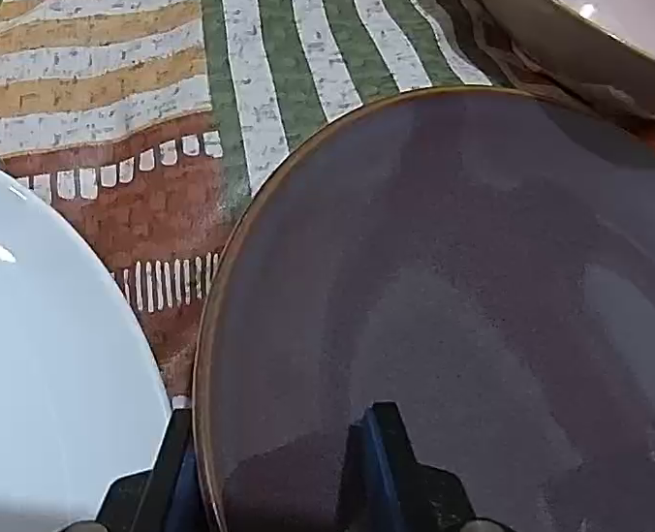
For pixel 545,178 and pixel 654,2, which is farther from the camera?
[1] pixel 654,2 [2] pixel 545,178
Answer: [1]
Not the pixel distance, the real one: how far is the round dark purple glazed plate seen at 494,345 from pixel 49,197?
[1] 12.1 centimeters [2] 7.6 centimeters [3] 19.3 centimeters
Answer: [1]
the depth at pixel 123,173?
[1] 25.6 centimeters [2] 15.0 centimeters [3] 8.8 centimeters [4] 5.1 centimeters
Answer: [2]
Order pixel 49,197 and pixel 40,499 by distance to the camera: which is closest?
[1] pixel 40,499 [2] pixel 49,197
Answer: [1]
Can you tell how far the round dark purple glazed plate seen at 494,345 is from the camera?
[1] 14.4 centimeters [2] 7.8 centimeters [3] 26.6 centimeters [4] 49.1 centimeters
Answer: [1]
